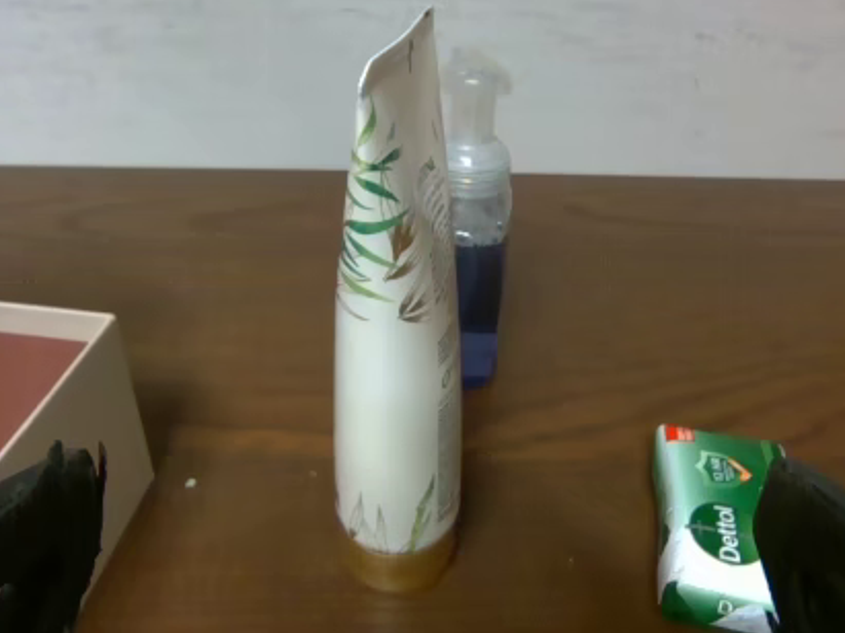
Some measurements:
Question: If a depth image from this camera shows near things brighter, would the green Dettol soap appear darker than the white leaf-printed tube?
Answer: Yes.

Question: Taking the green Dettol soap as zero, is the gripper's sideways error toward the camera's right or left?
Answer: Left.

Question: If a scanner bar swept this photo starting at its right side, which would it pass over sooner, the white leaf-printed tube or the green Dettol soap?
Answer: The green Dettol soap.

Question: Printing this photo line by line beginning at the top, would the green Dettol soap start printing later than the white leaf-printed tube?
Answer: Yes.

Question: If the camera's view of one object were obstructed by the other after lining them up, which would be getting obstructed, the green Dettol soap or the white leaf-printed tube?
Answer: The green Dettol soap.

